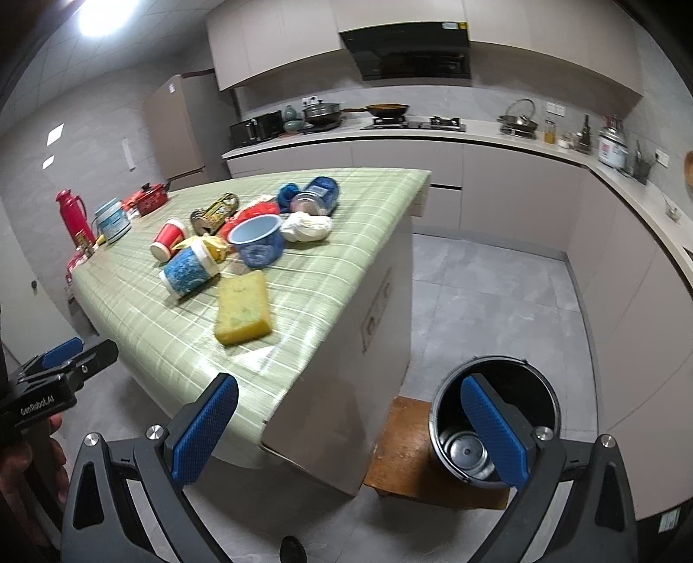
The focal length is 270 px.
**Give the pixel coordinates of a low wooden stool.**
[403, 451]

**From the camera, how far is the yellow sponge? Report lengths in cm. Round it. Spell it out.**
twenty-eight centimetres

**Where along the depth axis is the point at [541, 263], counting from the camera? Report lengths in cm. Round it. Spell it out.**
one hundred fifty-one centimetres

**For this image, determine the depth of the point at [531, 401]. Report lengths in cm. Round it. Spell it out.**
thirty-nine centimetres

